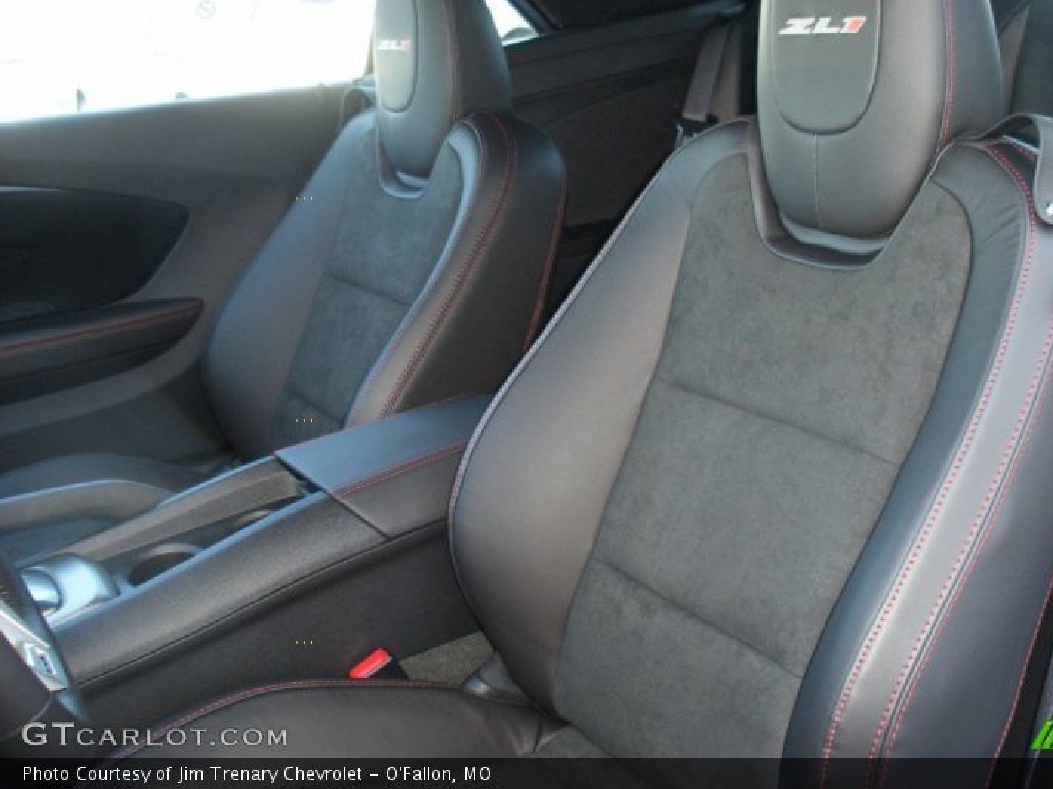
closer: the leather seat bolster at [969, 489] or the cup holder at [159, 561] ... The leather seat bolster
